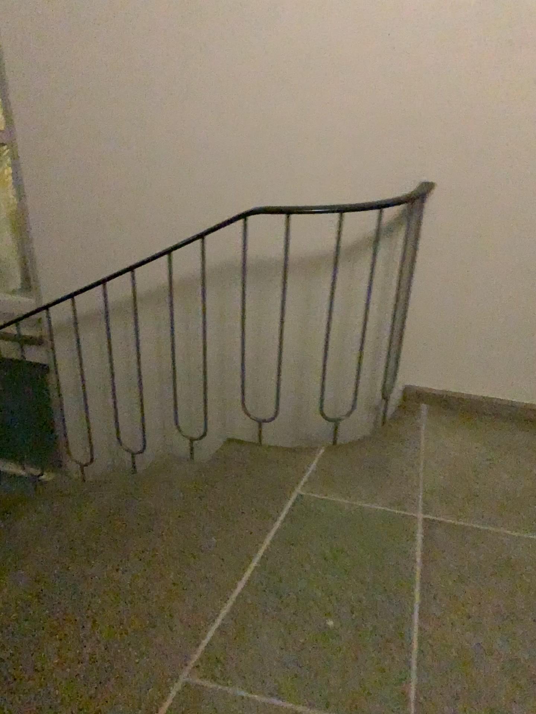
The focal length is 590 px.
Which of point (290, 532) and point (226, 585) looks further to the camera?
point (290, 532)

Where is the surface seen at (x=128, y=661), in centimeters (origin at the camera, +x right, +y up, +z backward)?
(-34, -77, -147)

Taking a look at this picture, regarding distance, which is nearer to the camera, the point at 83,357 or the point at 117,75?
the point at 117,75

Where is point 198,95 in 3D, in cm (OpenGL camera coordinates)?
(-26, 95, -220)

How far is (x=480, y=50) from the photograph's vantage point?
74.8 inches

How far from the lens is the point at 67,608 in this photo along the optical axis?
1.72 metres

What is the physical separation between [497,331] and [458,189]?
580 millimetres

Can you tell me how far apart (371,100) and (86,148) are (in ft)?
3.82

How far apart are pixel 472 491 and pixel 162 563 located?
3.51 ft

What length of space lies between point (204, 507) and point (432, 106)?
1.56 m

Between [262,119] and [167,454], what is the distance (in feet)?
4.87

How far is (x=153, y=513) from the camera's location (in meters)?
2.03

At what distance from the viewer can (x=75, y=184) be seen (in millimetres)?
2523

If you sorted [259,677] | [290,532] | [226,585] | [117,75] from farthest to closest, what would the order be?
1. [117,75]
2. [290,532]
3. [226,585]
4. [259,677]

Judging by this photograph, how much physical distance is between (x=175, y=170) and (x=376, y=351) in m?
1.09

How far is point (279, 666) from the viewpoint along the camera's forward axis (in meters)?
1.46

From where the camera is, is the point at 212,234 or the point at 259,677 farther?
the point at 212,234

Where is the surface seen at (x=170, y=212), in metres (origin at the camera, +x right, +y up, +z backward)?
(-0.40, 0.57, -2.45)

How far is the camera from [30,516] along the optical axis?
2.58 metres

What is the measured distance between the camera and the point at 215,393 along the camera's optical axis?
102 inches

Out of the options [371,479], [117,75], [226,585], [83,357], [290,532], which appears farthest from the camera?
[83,357]

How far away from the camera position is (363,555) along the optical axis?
178cm

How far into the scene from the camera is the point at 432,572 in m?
1.73
